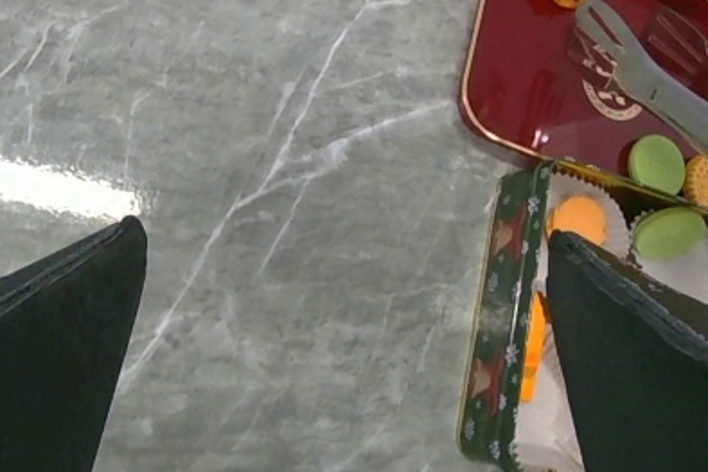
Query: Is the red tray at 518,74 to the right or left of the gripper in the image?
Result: right
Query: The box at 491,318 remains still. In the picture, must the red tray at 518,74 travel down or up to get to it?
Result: down
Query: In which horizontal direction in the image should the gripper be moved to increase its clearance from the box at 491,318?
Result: left
